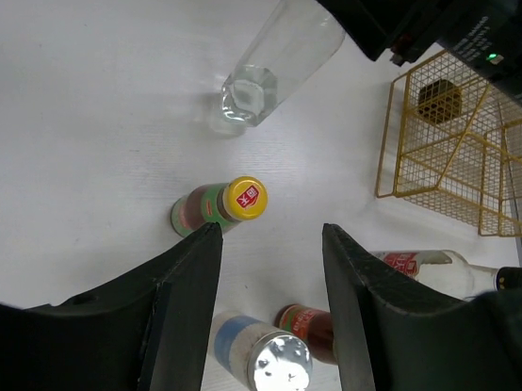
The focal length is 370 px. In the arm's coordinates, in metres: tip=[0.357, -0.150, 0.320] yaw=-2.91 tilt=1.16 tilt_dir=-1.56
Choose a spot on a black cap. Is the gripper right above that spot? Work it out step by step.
Black cap: at (511, 278)
Where the gripper would land: (157, 257)
Gap right in the image ≈ 0.264 m
Gap up in the image ≈ -0.023 m
Image right, in the arm's axes = (cos(yaw), sin(yaw)) = (cos(-2.91), sin(-2.91)) = (-0.973, -0.230)
Image up, in the arm's axes = (-sin(yaw), cos(yaw)) = (0.230, -0.973)
Move = gap right × image right + gap up × image up = 0.264 × (-0.973, -0.230) + (-0.023) × (0.230, -0.973) = (-0.262, -0.038) m
Target = tip + move = (0.357, -0.150) + (-0.262, -0.038) = (0.095, -0.188) m
Length of the move = √((-0.262)² + (-0.038)²) = 0.265 m
Lined up (within 0.02 m)? 0.265 ≥ 0.02, so no
